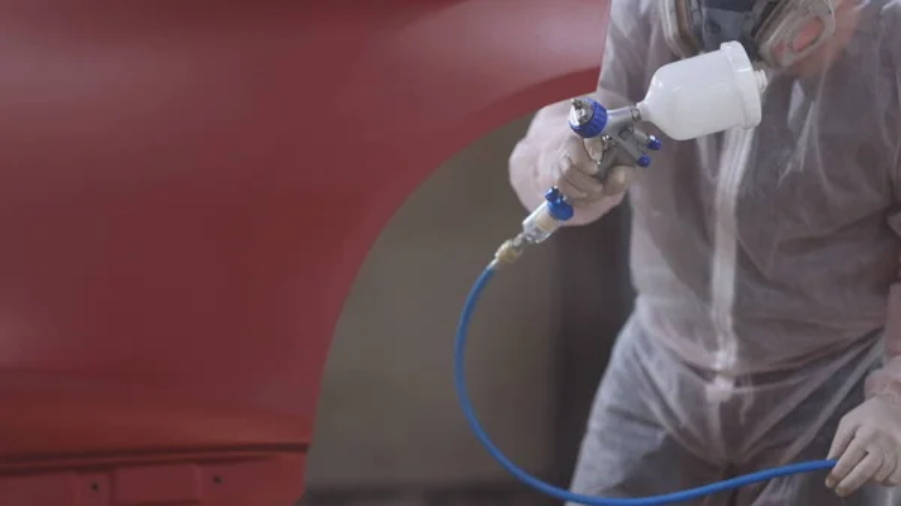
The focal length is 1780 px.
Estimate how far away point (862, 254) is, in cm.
177.7
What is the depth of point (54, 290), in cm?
152.9
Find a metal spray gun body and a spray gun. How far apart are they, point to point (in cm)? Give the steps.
Metal spray gun body: pixel (611, 155), depth ≈ 161.9 cm
Spray gun: pixel (664, 108), depth ≈ 157.2 cm
Gap across the image ≈ 5.7 cm
Depth gap = 161.9 − 157.2 = 4.7 cm
Distance = √(gap across the image² + depth gap²) = √(5.7² + 4.7²) = 7.4 cm
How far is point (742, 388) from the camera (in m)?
1.83
